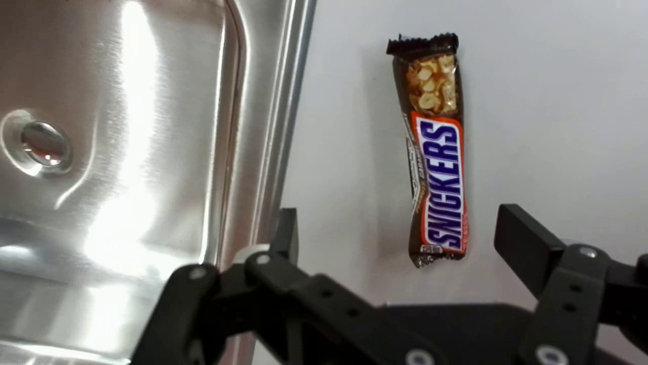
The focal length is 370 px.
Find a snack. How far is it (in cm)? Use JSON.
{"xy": [426, 65], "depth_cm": 18.6}
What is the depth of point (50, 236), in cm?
38.7
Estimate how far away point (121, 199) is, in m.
0.366
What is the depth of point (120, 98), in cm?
32.5
